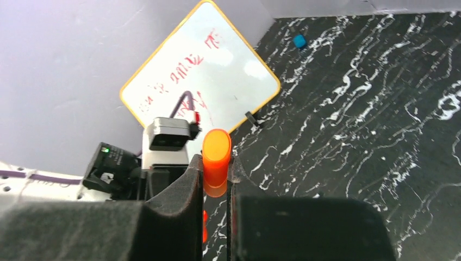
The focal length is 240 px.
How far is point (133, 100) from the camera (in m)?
0.62
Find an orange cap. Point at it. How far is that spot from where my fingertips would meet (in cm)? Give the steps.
Where the fingertips would meet: at (218, 160), depth: about 14.9 cm
Orange cap: at (216, 147), depth: about 12.8 cm
Forward = object depth - fingertip depth = 12.8 - 14.9 = -2.1 cm
Right of the fingertips: about 0.0 cm
Down from the fingertips: about -1.0 cm
Distance = sqrt(forward^2 + right^2 + down^2) = sqrt((-2.1)^2 + 0.0^2 + (-1.0)^2) = 2.3 cm
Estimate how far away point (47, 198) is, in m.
0.33
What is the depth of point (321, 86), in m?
0.51
